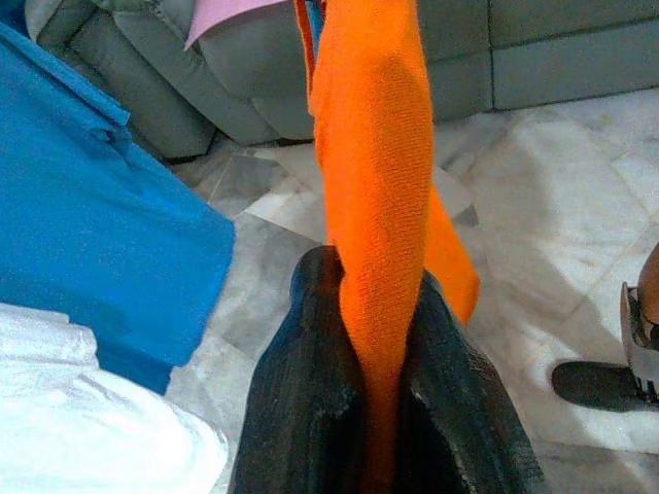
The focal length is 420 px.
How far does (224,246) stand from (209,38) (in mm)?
439

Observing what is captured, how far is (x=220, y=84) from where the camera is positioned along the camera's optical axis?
978 millimetres

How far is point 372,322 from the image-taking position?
0.061 m

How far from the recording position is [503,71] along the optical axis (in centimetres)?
83.4

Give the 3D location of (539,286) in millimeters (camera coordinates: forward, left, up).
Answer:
(750, -375, -73)

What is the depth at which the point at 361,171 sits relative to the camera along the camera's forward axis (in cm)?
6.5

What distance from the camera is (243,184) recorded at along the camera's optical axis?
116.8 centimetres

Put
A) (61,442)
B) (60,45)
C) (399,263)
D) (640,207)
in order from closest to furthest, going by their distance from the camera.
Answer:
(399,263), (61,442), (640,207), (60,45)

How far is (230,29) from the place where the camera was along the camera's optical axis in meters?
0.786

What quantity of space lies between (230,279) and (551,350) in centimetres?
69.7

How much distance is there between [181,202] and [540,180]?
0.747 m

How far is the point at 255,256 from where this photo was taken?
1.012m

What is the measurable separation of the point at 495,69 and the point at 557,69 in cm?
11.9

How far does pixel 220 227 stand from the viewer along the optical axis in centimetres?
95.4

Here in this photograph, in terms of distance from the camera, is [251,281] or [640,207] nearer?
[640,207]

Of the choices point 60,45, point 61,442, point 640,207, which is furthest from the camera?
point 60,45

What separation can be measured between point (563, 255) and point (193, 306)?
2.503ft

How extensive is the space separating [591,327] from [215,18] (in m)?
0.870

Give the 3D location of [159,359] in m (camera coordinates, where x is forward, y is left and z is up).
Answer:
(0.889, 0.372, -0.243)

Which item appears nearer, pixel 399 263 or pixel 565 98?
pixel 399 263

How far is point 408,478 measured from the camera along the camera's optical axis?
0.063 metres

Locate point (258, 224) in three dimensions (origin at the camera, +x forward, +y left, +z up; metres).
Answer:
(1.064, 0.188, 0.055)
